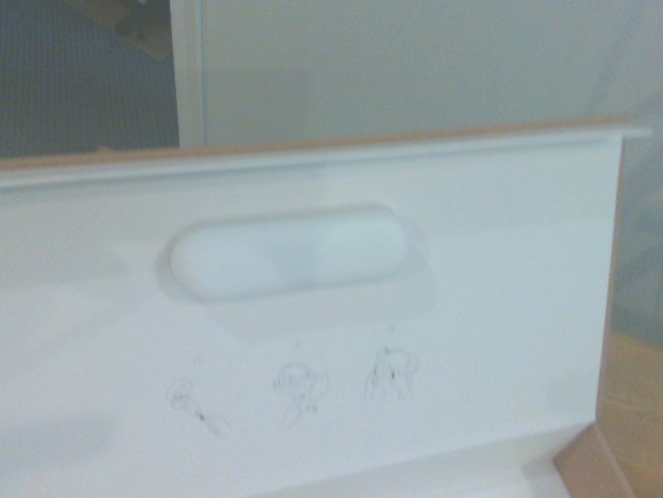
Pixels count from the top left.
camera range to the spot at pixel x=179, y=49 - 93.0 centimeters
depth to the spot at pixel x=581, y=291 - 40.4 centimeters
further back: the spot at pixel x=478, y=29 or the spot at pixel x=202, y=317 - The spot at pixel x=478, y=29
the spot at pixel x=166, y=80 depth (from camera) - 214.7 centimeters
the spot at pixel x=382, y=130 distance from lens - 91.1 centimeters
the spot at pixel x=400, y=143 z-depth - 33.2 centimeters
